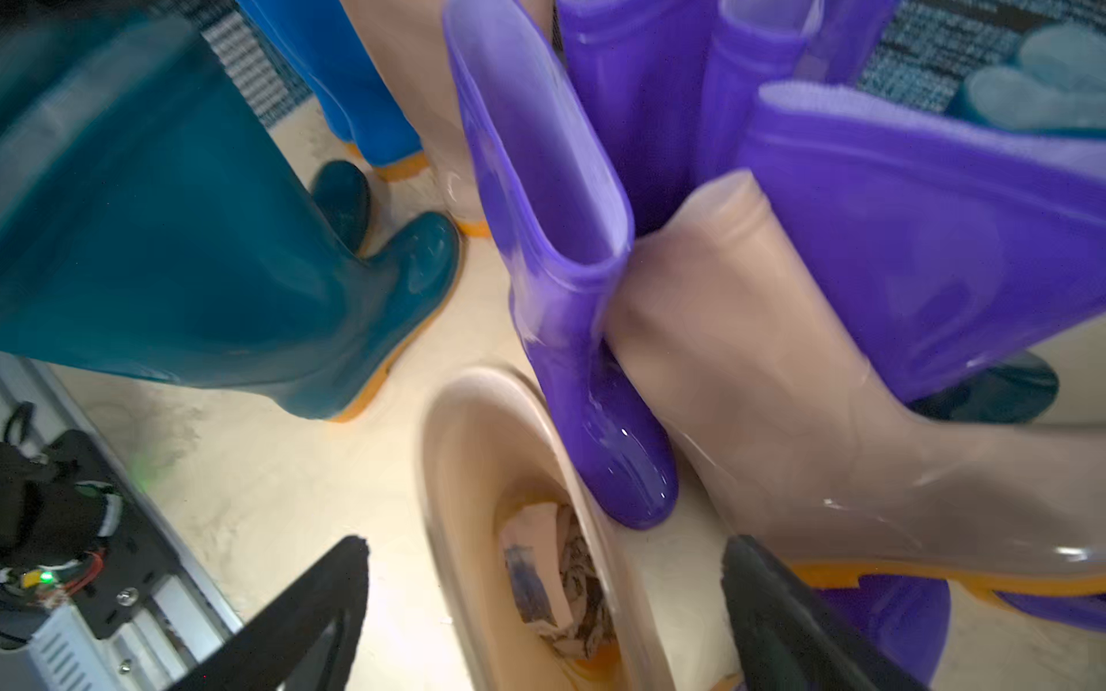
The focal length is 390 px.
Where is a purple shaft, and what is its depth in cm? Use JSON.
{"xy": [942, 221], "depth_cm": 16.4}
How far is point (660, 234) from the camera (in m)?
0.21
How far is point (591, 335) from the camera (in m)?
0.20
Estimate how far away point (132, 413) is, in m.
0.41
